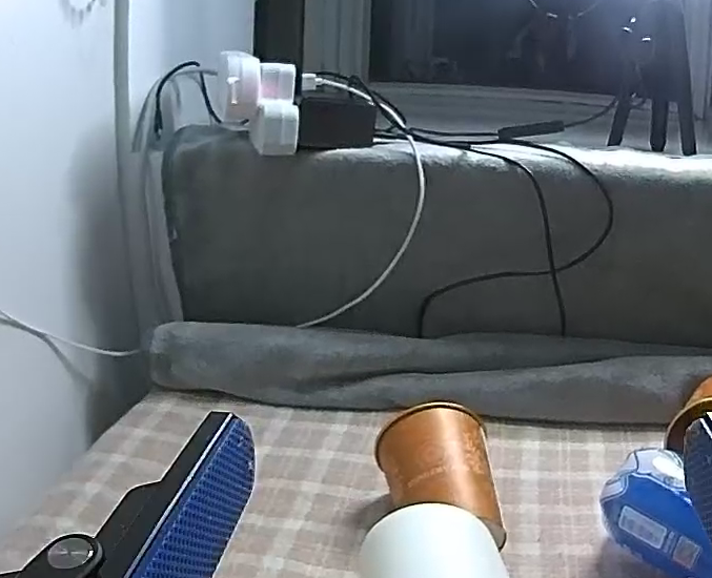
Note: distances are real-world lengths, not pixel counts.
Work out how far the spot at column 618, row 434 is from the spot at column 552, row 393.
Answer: About 6.3 cm.
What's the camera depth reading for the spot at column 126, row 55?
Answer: About 53.9 cm.
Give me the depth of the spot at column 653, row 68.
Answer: About 50.3 cm.
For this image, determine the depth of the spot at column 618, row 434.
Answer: About 46.8 cm.
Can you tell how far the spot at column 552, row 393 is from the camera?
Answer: About 48.1 cm.
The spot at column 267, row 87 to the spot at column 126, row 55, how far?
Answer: About 14.9 cm.
